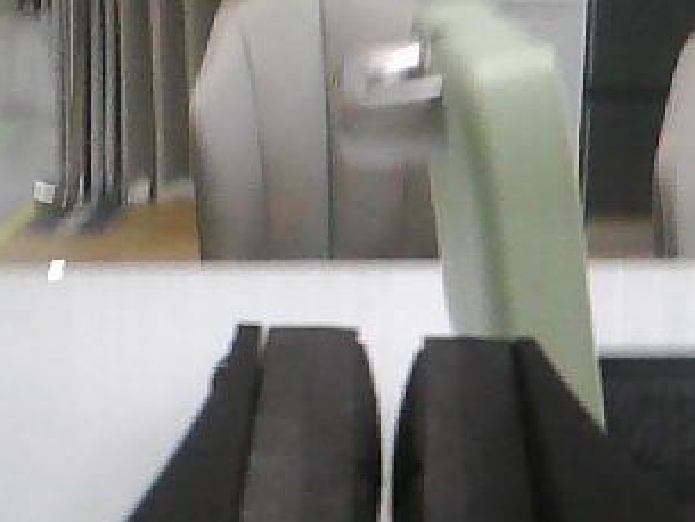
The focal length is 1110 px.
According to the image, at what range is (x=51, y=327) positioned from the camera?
0.784 metres

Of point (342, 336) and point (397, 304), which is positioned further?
point (397, 304)

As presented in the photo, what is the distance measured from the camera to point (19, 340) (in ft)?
2.504

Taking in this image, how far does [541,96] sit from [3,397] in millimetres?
474

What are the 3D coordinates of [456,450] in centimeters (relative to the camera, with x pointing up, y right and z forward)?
(-1.6, 0.9, 9.7)

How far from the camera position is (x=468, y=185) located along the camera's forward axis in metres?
0.324

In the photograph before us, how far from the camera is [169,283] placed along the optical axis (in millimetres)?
866

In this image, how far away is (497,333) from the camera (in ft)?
1.070

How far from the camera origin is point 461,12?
449 mm

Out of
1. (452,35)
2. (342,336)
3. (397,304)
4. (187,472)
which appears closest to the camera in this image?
(187,472)

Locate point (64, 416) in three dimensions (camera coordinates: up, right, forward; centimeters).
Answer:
(-8.8, -16.1, 66.3)

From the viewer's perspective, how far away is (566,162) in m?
0.305

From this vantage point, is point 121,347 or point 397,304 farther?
point 397,304

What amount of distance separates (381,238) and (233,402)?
165.9 cm

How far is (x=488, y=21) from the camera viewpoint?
0.405 m

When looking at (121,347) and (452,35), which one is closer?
(452,35)

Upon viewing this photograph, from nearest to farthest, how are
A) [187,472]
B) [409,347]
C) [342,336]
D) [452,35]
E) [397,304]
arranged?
[187,472] → [342,336] → [452,35] → [409,347] → [397,304]

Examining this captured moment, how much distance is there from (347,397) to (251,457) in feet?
0.042

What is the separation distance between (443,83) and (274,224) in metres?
1.352

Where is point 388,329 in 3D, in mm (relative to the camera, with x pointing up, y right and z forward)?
(-47, 28, 777)

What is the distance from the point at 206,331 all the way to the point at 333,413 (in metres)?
0.681

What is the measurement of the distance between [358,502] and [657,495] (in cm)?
2.3

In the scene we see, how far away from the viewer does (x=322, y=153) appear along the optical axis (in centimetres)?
172.9
